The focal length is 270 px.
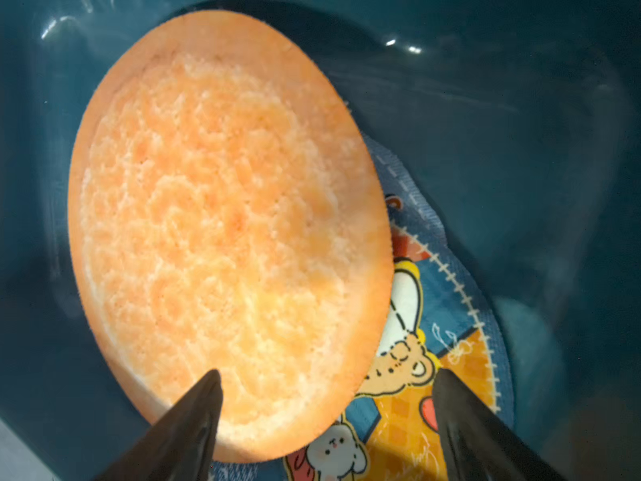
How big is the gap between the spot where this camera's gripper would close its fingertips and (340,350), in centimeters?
1.4

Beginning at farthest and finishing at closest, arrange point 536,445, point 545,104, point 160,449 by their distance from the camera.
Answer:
point 536,445 → point 545,104 → point 160,449

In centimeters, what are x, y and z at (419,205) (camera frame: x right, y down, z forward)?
(4.1, -1.4, 11.2)

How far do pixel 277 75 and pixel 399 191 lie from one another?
6.3cm

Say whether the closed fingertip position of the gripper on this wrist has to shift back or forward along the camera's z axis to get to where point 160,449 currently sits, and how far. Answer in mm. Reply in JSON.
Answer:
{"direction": "back", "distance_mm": 28}

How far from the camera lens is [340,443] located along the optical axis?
14.3cm

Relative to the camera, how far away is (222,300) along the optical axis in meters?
0.124

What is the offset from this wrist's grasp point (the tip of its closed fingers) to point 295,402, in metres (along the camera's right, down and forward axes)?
(-0.013, 0.016, 0.021)

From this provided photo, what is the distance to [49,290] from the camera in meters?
0.220

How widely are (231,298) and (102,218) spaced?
92 millimetres

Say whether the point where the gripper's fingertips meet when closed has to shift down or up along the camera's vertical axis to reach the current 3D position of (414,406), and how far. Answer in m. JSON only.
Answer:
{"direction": "down", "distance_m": 0.023}

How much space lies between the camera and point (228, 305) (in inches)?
4.83

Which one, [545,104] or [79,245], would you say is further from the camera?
[79,245]

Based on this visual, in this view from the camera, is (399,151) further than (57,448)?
No

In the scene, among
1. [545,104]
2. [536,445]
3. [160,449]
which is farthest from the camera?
[536,445]

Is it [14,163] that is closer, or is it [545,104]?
[545,104]

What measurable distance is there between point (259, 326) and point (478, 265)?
3.74 inches

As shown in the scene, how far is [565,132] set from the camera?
8.9 centimetres

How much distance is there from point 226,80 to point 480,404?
13.3cm

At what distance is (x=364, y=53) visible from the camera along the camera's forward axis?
109 millimetres

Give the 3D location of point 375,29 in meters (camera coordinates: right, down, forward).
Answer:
(0.022, -0.078, 0.106)

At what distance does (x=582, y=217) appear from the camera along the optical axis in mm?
93

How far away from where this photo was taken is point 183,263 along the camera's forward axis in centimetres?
12.9

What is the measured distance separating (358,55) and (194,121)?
73mm

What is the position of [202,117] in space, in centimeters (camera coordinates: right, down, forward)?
(-4.8, -4.7, 10.9)

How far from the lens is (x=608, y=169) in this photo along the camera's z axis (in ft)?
0.284

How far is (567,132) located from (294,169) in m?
0.093
